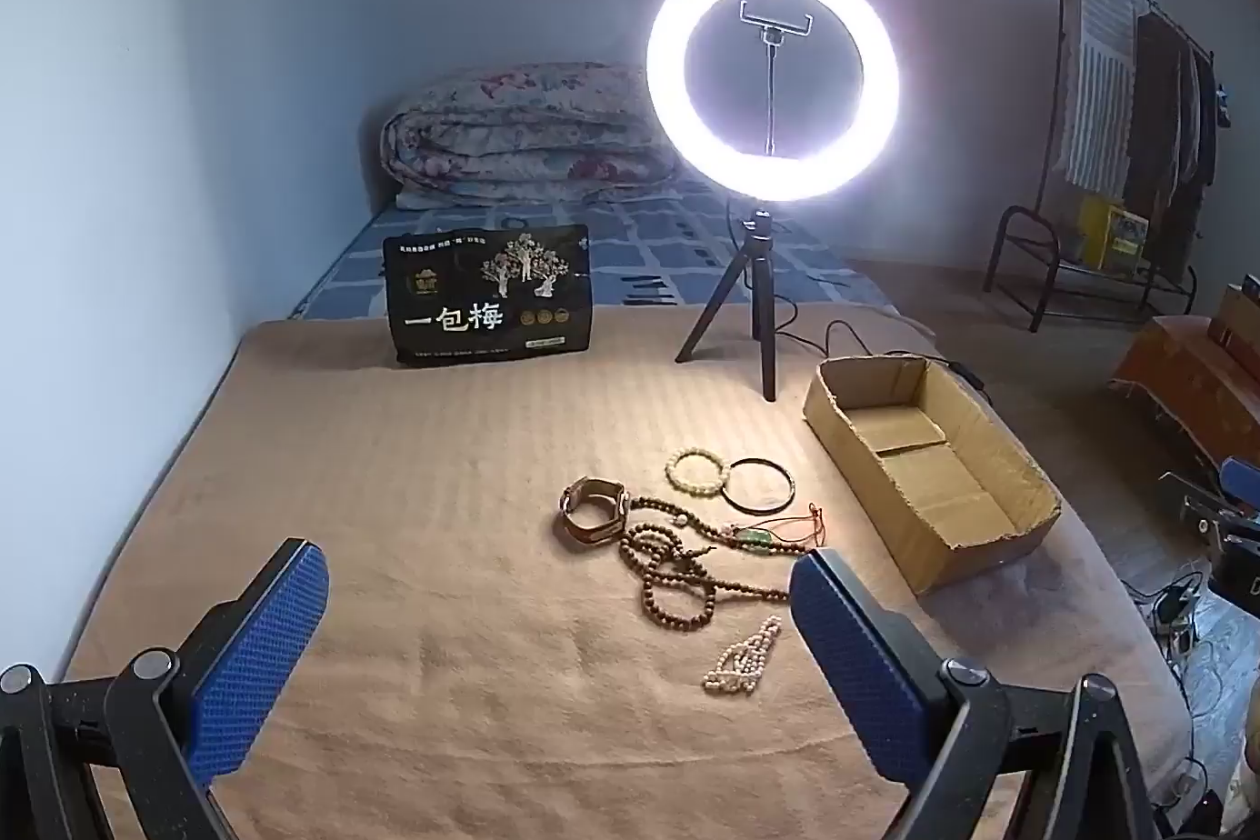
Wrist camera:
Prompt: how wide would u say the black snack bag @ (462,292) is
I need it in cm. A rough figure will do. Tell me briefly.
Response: The black snack bag @ (462,292) is roughly 15cm across.

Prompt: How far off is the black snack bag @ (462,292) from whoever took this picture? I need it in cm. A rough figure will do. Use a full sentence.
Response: From the viewpoint of this photo, the black snack bag @ (462,292) is 63cm away.

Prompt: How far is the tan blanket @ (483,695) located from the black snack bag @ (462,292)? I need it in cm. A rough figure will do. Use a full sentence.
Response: The direct distance between the tan blanket @ (483,695) and the black snack bag @ (462,292) works out to 44cm.

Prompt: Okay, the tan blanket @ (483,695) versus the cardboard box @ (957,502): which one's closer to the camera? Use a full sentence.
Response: Between the cardboard box @ (957,502) and the tan blanket @ (483,695), the nearer to the camera turns out to be the tan blanket.

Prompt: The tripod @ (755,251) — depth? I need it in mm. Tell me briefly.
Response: In camera coordinates, the tripod @ (755,251) has a depth of 571mm.

